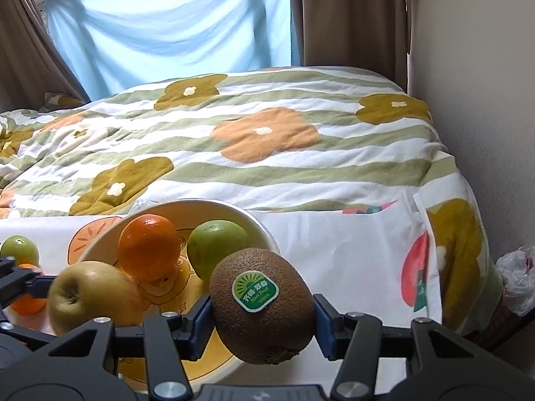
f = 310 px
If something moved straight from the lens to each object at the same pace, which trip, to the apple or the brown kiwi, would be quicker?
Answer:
the brown kiwi
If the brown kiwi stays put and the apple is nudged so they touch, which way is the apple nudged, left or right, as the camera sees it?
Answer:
right
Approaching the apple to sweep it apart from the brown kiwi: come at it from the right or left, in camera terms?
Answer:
right
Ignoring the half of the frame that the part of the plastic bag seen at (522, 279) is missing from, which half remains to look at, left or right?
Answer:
right
